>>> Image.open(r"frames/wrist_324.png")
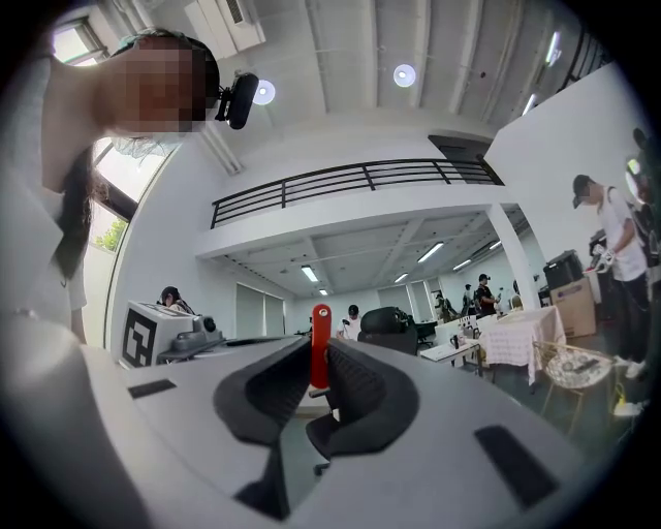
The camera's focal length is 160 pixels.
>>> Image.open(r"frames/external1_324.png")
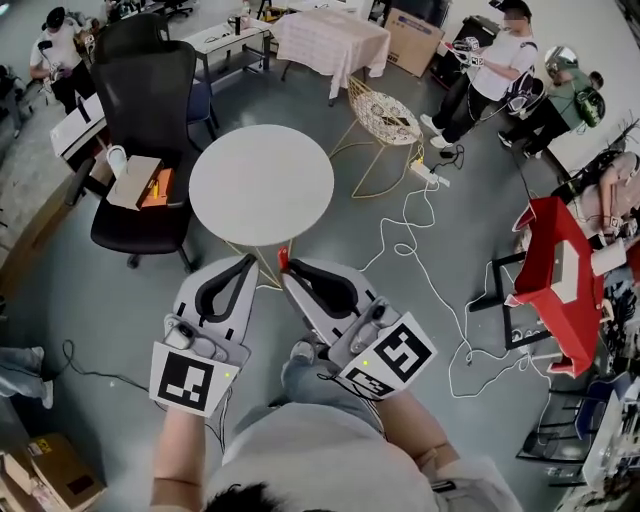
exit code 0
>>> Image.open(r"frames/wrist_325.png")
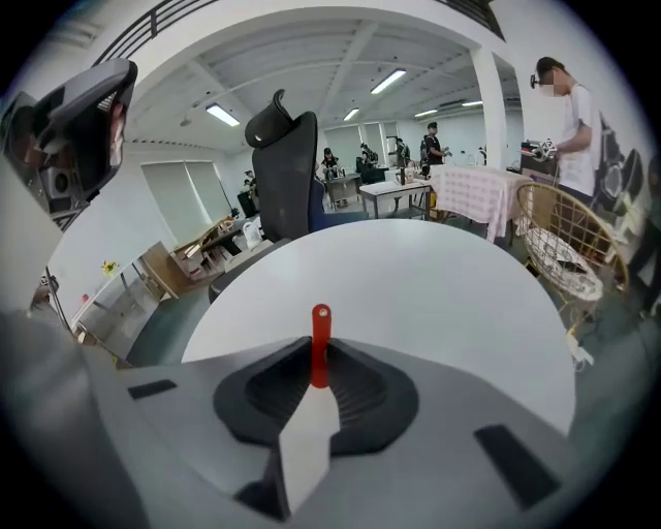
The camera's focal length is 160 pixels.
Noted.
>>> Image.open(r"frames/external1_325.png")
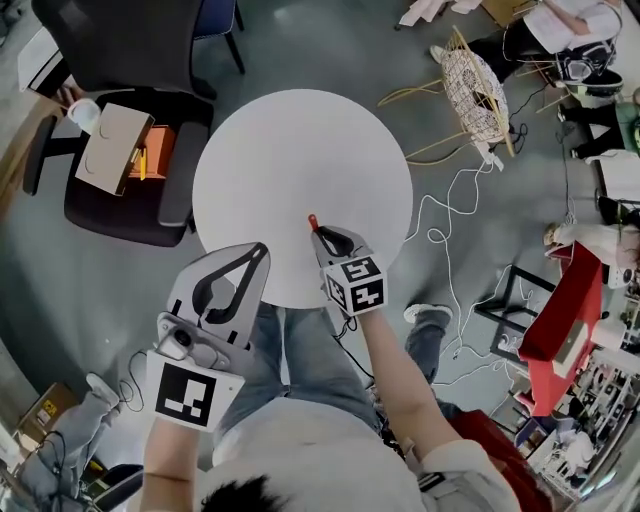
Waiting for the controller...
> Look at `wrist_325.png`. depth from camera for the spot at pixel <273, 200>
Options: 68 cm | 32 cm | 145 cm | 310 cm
68 cm
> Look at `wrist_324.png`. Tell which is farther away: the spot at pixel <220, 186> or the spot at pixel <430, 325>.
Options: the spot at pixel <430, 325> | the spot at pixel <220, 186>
the spot at pixel <430, 325>
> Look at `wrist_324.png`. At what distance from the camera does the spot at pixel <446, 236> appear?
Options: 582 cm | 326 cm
326 cm
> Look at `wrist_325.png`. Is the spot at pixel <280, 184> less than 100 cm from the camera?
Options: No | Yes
Yes
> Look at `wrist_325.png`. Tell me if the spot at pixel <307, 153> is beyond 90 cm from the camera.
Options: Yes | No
No
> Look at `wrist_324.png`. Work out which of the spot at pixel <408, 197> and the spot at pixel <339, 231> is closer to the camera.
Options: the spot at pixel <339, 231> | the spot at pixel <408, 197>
the spot at pixel <408, 197>
